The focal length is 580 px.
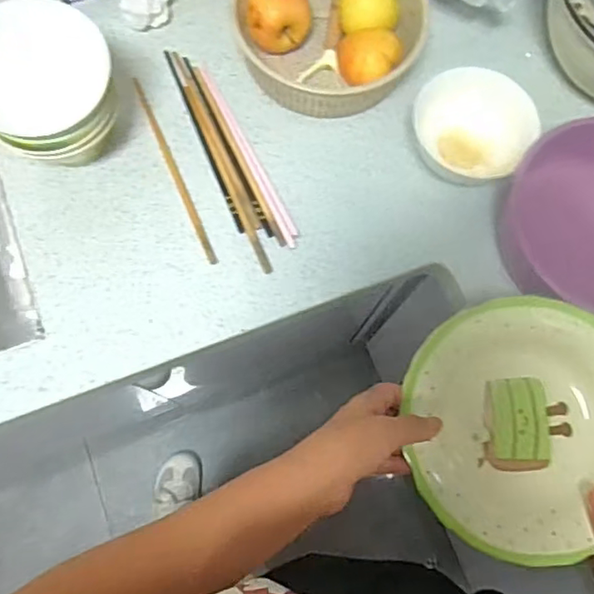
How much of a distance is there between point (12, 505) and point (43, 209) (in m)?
0.969

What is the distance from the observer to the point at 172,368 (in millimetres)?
1377

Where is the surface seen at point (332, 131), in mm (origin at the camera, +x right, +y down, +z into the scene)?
(40, -188, 647)

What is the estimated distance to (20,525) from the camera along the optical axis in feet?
4.267

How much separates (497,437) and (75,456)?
43.49 inches

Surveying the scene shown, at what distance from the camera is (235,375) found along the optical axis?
4.696 feet

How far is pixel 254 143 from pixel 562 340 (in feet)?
1.211

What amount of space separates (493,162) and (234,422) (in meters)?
1.001

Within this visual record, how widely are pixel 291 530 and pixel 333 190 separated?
1.214 feet

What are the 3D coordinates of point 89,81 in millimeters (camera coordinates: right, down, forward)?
(-184, -191, 506)

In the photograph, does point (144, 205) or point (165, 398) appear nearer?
point (144, 205)

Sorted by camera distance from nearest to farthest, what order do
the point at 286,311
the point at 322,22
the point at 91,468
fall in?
the point at 286,311 < the point at 322,22 < the point at 91,468

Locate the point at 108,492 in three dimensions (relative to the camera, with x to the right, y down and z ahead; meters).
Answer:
(-0.424, 0.438, 1.318)

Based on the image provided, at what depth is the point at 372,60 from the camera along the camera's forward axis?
597 millimetres

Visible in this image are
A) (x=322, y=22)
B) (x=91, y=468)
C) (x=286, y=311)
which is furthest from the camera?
(x=91, y=468)

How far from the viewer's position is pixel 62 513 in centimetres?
132.1

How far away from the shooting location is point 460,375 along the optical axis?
509 millimetres

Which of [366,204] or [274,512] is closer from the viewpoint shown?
[274,512]

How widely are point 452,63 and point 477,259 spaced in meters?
0.241

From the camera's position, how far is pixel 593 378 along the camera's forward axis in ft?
1.630

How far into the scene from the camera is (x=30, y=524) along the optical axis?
130.6cm

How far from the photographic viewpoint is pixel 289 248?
60.7 cm

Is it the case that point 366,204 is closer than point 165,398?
Yes
